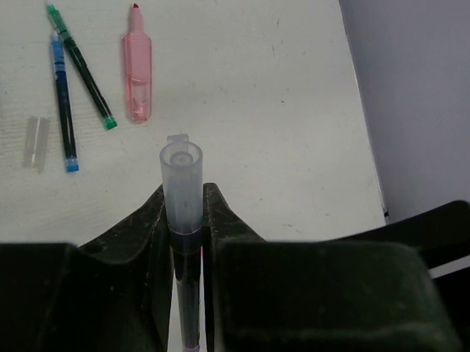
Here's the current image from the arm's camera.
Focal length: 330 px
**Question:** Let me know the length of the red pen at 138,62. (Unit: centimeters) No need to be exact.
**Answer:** It's about 12 centimeters long.

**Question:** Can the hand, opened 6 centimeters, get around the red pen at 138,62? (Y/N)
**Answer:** Y

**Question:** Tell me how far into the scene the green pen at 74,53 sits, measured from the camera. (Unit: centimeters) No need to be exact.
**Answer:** 29 centimeters or so.

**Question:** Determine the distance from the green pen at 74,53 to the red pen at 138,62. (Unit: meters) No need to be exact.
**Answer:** Looks like 0.06 meters.

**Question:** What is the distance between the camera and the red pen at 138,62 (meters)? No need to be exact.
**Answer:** About 0.31 meters.

